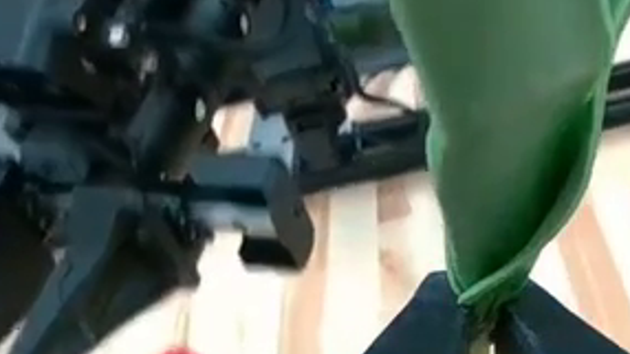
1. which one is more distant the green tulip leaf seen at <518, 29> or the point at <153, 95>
the point at <153, 95>
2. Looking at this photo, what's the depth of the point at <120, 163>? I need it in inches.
11.4 in
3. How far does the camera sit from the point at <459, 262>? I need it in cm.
9.5 cm
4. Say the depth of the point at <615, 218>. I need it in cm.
52.3 cm
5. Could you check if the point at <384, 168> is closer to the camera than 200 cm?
yes
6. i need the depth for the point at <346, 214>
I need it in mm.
628 mm
